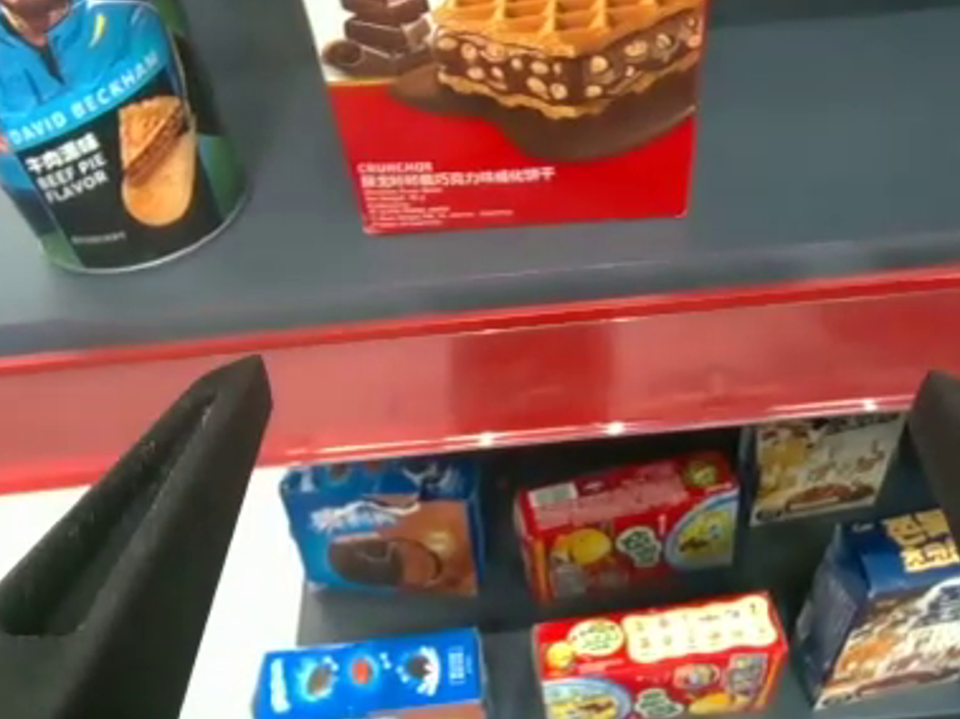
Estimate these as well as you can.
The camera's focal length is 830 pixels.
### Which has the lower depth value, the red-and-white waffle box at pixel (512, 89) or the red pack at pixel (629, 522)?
red-and-white waffle box

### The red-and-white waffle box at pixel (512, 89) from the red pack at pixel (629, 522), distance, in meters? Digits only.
0.390

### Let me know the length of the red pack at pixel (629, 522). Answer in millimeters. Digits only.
148

